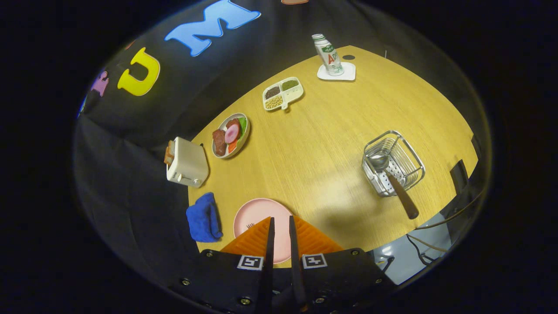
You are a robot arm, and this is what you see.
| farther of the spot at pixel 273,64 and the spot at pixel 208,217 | The spot at pixel 273,64. |
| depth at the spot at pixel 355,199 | 257 millimeters. |
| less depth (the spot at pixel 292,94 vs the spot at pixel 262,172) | The spot at pixel 262,172. |
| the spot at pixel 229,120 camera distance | 558 millimeters. |
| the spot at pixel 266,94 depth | 530 millimeters. |
